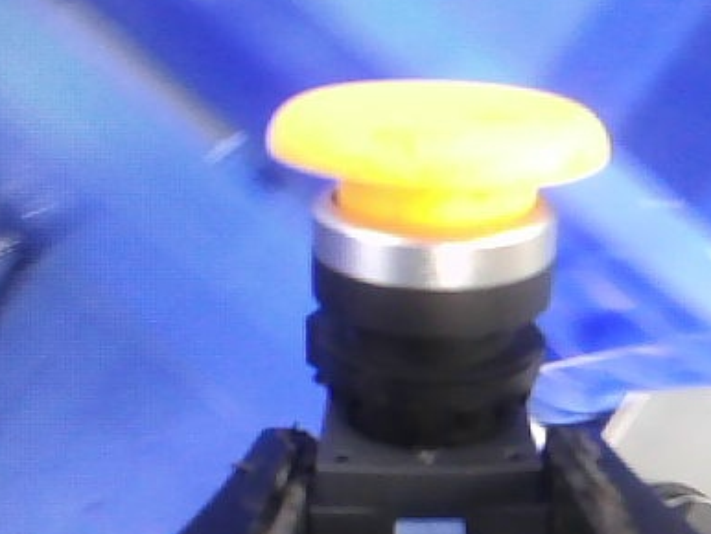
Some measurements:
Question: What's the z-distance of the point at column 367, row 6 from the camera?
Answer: approx. 16.3 centimetres

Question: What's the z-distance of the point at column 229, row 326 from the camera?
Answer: approx. 29.1 centimetres

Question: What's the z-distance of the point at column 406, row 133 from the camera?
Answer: approx. 10.0 centimetres

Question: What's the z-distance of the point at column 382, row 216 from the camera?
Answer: approx. 10.7 centimetres

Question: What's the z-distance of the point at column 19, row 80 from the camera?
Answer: approx. 15.0 centimetres

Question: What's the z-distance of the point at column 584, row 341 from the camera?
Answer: approx. 22.9 centimetres

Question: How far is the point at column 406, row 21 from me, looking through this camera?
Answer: approx. 16.4 centimetres

